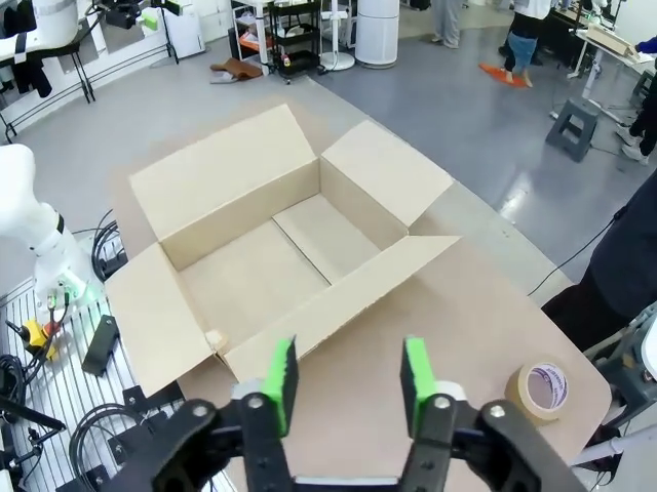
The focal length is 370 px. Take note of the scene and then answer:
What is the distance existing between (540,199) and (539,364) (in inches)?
74.42

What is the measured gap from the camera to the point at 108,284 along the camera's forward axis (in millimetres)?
544

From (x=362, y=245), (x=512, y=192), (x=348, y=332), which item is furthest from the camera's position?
(x=512, y=192)

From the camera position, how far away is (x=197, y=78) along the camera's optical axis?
9.568ft

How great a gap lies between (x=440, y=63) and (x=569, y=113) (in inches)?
57.73

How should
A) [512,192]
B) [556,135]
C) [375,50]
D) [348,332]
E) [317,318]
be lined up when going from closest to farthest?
[317,318], [348,332], [512,192], [556,135], [375,50]

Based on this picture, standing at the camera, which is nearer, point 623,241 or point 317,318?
point 317,318

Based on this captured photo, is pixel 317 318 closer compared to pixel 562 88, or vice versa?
pixel 317 318

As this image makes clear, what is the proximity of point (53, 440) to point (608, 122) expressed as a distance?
14.168 feet

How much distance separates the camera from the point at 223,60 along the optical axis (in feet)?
10.262

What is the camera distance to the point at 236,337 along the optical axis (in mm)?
588

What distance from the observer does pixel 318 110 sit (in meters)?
2.524

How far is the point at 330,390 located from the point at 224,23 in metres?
4.141

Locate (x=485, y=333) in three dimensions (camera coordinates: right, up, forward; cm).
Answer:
(26.8, -13.3, 58.5)

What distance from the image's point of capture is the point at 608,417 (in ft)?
3.644

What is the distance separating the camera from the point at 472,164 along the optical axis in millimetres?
2198

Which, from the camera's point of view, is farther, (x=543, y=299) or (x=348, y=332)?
(x=543, y=299)

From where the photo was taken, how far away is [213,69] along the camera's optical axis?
2.955m

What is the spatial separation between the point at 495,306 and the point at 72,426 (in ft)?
2.978

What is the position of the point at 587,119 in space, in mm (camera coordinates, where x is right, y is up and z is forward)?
(1874, 997, 2058)

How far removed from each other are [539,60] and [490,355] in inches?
175.02

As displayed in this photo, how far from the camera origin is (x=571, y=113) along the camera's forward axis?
2.132 metres

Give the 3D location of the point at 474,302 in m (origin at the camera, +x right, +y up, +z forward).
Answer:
(0.261, -0.084, 0.622)
